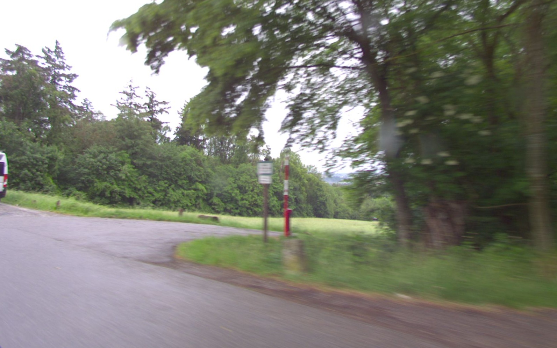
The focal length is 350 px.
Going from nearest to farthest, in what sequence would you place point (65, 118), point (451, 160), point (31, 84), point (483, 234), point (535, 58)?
1. point (535, 58)
2. point (451, 160)
3. point (483, 234)
4. point (31, 84)
5. point (65, 118)

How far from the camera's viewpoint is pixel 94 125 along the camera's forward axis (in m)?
62.2

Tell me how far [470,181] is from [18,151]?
56.3m

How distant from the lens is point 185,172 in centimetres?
7243

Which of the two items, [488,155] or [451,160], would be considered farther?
[488,155]

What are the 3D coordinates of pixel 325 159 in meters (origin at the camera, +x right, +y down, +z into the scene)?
(1.77, -0.53, 13.41)

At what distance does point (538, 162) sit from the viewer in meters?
6.49

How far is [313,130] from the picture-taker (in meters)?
13.0

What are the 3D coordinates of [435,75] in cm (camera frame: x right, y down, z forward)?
(348, -214, 793)

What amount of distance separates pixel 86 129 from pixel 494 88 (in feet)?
203

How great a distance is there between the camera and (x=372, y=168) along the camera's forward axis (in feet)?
58.5

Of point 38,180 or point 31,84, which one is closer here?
point 38,180

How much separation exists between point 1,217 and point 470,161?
15.2m

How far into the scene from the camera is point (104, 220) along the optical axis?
41.0 ft

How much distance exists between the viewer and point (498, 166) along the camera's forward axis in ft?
25.3

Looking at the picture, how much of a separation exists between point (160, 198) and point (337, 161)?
184 feet

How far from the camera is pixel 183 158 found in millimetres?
72014

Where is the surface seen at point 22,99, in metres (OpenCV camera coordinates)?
(-42.44, -11.96, 54.83)

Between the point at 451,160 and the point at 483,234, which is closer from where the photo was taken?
the point at 451,160

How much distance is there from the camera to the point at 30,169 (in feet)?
154

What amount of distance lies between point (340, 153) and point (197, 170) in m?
65.0

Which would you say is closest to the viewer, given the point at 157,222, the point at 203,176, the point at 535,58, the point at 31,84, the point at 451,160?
the point at 535,58

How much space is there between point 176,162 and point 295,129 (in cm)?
6465
